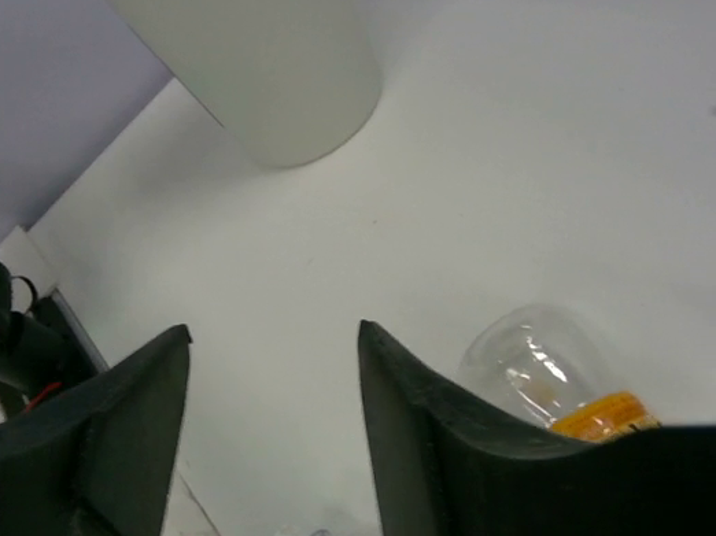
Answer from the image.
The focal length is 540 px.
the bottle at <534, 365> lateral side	right
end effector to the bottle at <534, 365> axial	0.05 m
